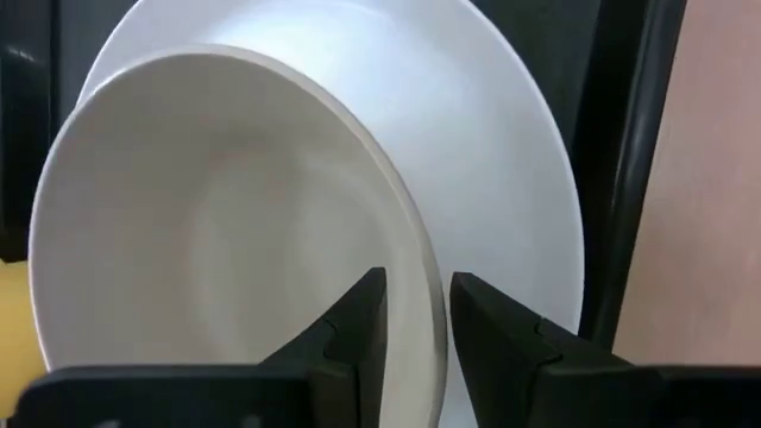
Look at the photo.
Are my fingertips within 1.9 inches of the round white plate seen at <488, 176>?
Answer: No.
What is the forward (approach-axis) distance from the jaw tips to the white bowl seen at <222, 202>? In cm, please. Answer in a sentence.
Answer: Along the gripper's pointing direction, the white bowl seen at <222, 202> lies ahead of the fingertips by 7.5 centimetres.
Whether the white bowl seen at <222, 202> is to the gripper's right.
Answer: No.
